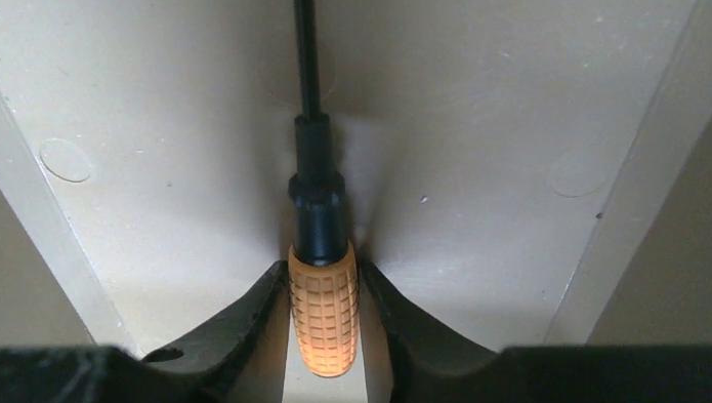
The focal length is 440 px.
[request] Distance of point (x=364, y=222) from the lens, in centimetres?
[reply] 14.0 centimetres or so.
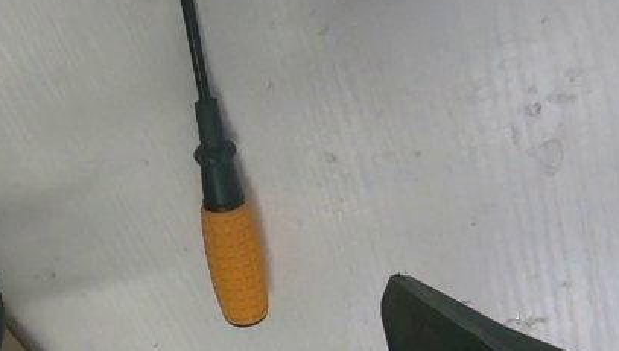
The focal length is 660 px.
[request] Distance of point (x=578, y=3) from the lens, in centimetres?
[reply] 21.6 centimetres or so.
